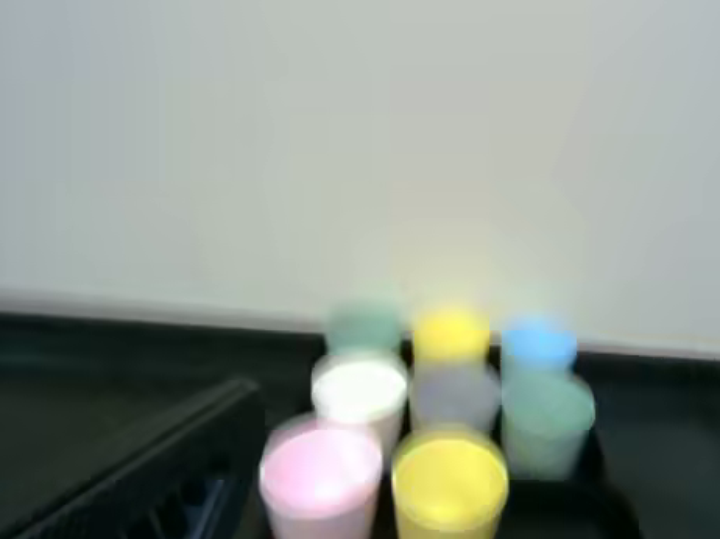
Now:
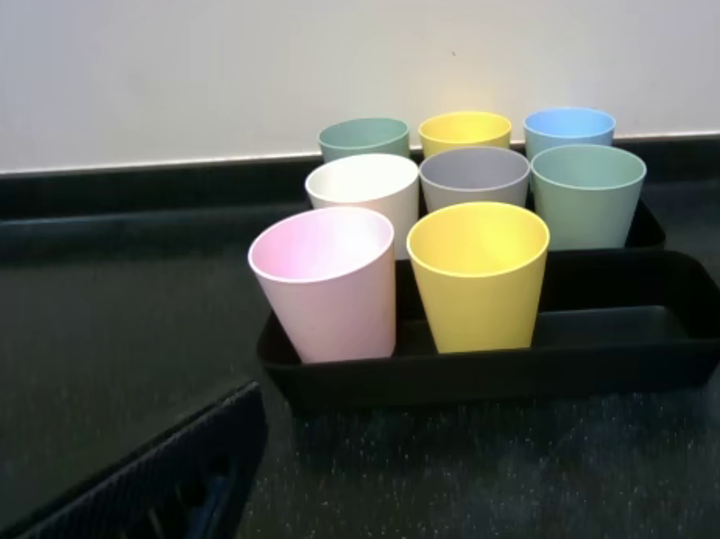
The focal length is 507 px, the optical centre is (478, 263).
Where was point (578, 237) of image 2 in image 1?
[535, 465]
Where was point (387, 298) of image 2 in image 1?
[368, 518]
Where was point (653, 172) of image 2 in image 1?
[607, 378]
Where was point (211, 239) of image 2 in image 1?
[209, 401]
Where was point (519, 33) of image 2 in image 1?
[504, 259]
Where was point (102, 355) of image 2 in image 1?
hidden
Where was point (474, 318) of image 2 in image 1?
out of view
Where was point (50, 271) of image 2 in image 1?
[55, 422]
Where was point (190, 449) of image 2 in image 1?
on the gripper
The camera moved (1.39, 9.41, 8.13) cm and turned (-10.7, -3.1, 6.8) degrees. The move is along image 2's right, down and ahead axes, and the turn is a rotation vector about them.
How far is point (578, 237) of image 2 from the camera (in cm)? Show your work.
In image 1: (535, 465)
Lens distortion: small
With the camera's turn undone = (535, 465) rotated by (10.7, 3.1, -6.8) degrees = (576, 354)
Parallax in y = 354 - 237 = 117 px
Pixels from centre = 354 - 263 = 91 px
Depth = (focal length × move down - pixels from centre × move ahead) / parallax = (507 × 9.41 - 91 × 8.13) / 117 = (4770.87 - 739.83) / 117 = 4031.04 / 117 = 34.5 cm
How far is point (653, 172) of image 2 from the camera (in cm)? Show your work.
In image 1: (607, 378)
Lens distortion: small
With the camera's turn undone = (607, 378) rotated by (10.7, 3.1, -6.8) degrees = (641, 265)
Parallax in y = 265 - 172 = 93 px
Pixels from centre = 265 - 263 = 2 px
Depth = (focal length × move down - pixels from centre × move ahead) / parallax = (507 × 9.41 - 2 × 8.13) / 93 = (4770.87 - 16.26) / 93 = 4754.61 / 93 = 51.1 cm
